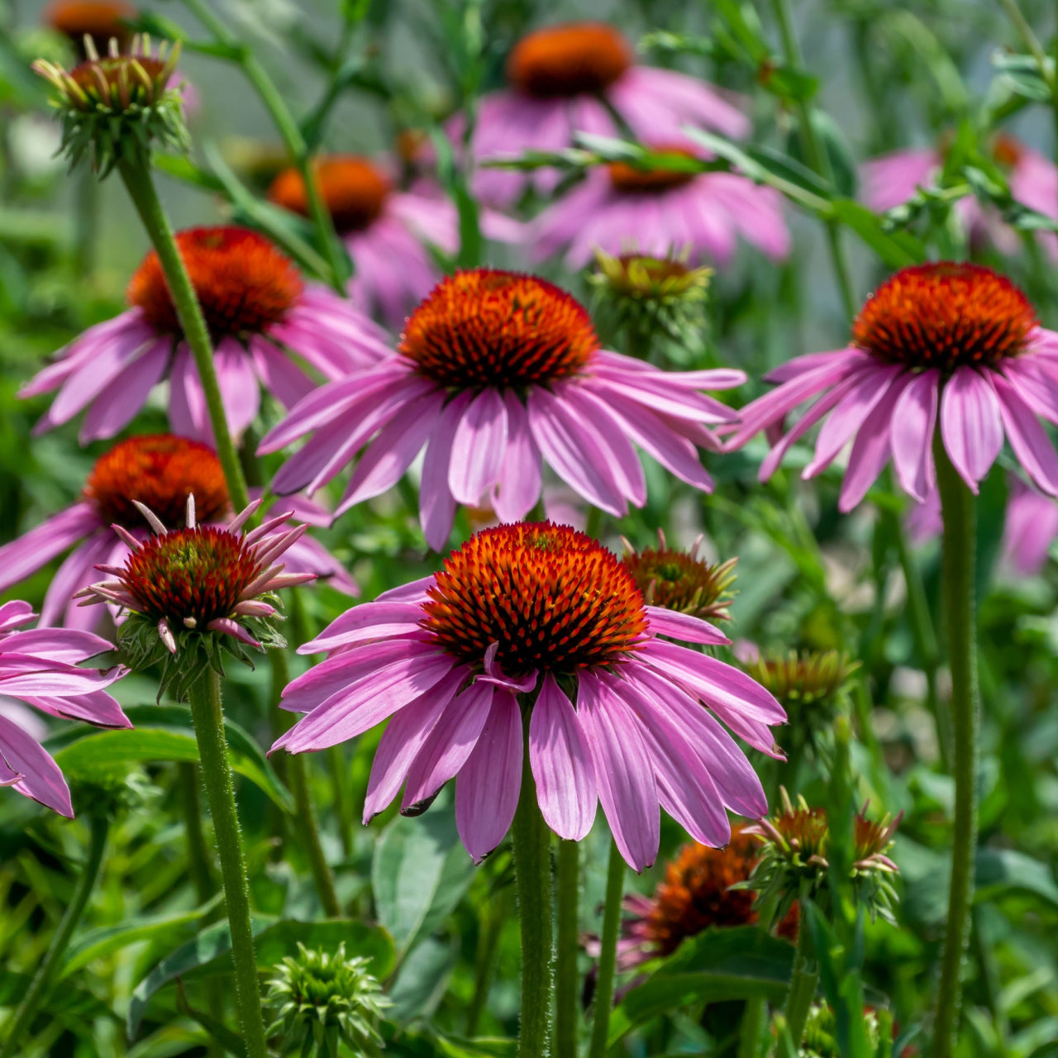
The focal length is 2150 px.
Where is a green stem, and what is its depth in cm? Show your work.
Position in the image: (185, 313)
Edge pixels: (135, 154), (245, 503)
Size in pixels = sqrt((245 - 135)**2 + (503 - 154)**2) = 366 px
True size ~ 7.5 cm
Distance = focal length * true size / size in pixels = 2150 * 7.5 / 366 = 44.1 cm
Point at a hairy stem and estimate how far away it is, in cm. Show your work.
Position in the image: (963, 736)
Edge pixels: (941, 443), (950, 1057)
Size in pixels = sqrt((950 - 941)**2 + (1057 - 443)**2) = 614 px
True size ~ 12.2 cm
Distance = focal length * true size / size in pixels = 2150 * 12.2 / 614 = 42.7 cm
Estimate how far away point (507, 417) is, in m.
0.441
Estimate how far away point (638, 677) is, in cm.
37.1
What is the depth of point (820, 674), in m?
0.448
